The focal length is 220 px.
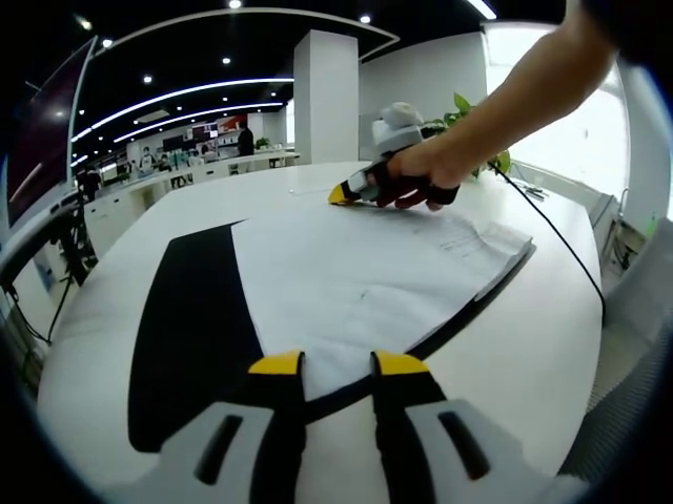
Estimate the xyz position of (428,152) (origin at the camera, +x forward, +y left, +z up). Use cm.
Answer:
(23.5, -10.9, 12.1)

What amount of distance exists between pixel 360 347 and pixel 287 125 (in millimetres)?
6977

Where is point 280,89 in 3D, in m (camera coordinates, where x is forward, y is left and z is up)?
(5.075, 1.731, 4.795)

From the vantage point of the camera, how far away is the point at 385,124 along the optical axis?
0.920ft

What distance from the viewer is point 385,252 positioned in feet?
0.728

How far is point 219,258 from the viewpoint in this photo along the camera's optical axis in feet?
0.750

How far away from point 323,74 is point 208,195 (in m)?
2.707

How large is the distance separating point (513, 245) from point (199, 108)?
730.2 centimetres

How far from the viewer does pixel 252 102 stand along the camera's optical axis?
514.1 centimetres

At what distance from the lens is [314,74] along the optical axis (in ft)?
7.014

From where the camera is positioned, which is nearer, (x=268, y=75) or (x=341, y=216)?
(x=341, y=216)

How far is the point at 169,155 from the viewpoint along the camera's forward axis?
12.830ft

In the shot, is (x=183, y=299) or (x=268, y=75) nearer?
(x=183, y=299)

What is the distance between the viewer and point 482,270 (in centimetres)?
18.1

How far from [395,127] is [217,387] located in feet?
1.128

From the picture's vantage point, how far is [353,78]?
2.379m

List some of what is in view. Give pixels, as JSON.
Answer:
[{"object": "bright window", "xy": [521, 47]}]

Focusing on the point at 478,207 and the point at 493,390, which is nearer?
the point at 493,390
